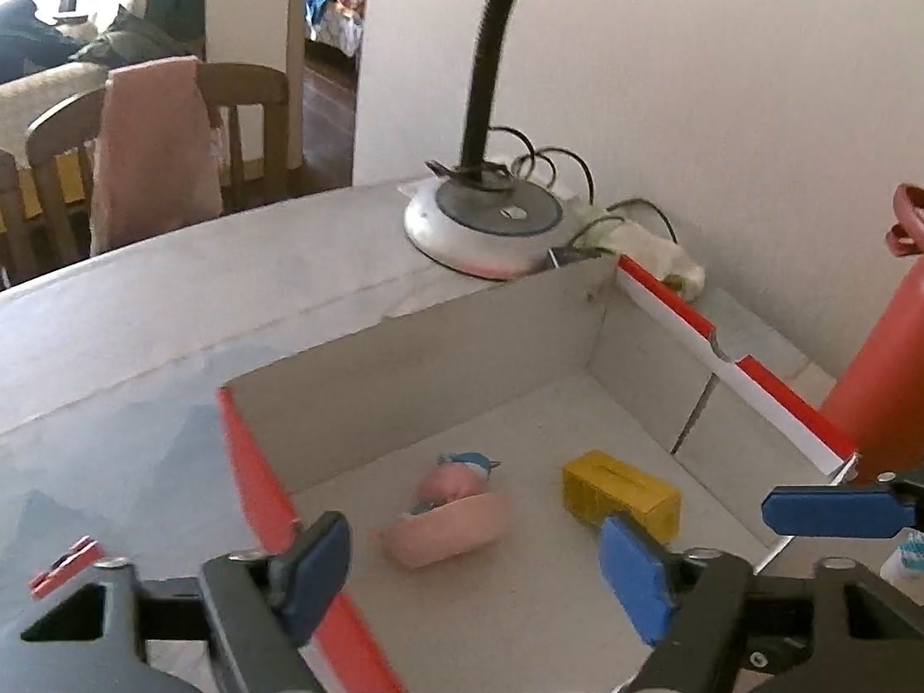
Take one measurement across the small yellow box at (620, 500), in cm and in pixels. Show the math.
Real span: about 7.7 cm
Edges: (561, 472), (679, 528)
Span in pixels = sqrt((679 - 561)^2 + (528 - 472)^2) = 131 px
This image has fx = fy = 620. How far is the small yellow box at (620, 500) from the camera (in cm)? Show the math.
Depth = focal length * real span / span in pixels = 620 * 7.7 / 131 = 36.4 cm
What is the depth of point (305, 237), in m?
0.55
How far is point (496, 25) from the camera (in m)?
0.49
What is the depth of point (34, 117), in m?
1.25
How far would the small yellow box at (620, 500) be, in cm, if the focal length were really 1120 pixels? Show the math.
Depth = focal length * real span / span in pixels = 1120 * 7.7 / 131 = 65.8 cm
